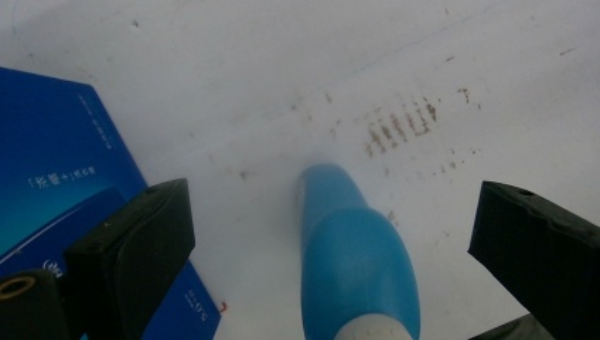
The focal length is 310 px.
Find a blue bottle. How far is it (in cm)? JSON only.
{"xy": [358, 284], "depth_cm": 12.1}
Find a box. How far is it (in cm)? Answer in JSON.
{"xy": [71, 179], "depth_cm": 19.3}
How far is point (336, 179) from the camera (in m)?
0.238
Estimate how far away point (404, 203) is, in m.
0.291
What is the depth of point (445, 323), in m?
0.315
